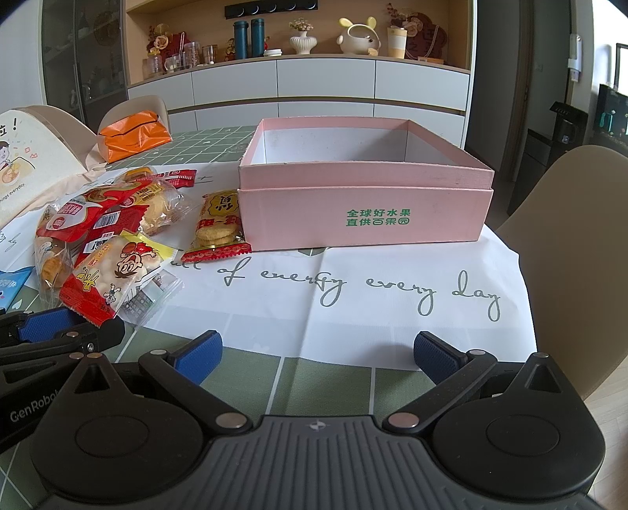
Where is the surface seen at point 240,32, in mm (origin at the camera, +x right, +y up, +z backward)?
(-358, 1103, -1026)

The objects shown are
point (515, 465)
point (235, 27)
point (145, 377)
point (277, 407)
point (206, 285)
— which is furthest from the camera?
point (235, 27)

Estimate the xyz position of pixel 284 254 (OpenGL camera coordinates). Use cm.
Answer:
(-2.4, 0.8, -21.8)

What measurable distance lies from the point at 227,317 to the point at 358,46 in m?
1.339

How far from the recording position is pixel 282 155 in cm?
35.8

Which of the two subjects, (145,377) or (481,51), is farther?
(481,51)

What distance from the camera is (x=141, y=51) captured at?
3.493 ft

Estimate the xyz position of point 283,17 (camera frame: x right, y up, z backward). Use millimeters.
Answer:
(-162, 1236, -1065)

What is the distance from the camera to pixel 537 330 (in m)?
0.465

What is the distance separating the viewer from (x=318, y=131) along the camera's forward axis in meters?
0.353

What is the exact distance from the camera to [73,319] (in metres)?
0.137

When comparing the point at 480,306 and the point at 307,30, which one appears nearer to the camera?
the point at 480,306

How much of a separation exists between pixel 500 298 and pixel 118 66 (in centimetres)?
189.0

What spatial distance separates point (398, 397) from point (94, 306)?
0.575 ft

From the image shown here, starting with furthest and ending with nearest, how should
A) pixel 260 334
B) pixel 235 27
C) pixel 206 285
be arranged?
pixel 235 27 → pixel 206 285 → pixel 260 334

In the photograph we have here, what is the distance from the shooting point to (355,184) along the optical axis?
0.192 metres

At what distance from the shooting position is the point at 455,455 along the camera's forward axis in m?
0.042

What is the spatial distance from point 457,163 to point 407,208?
0.094 metres

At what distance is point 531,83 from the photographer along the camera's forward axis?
5.877 feet

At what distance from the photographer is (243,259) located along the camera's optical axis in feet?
0.704

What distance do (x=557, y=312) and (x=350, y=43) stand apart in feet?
4.223

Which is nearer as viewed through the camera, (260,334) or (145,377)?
(145,377)

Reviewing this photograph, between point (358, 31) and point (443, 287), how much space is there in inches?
54.13
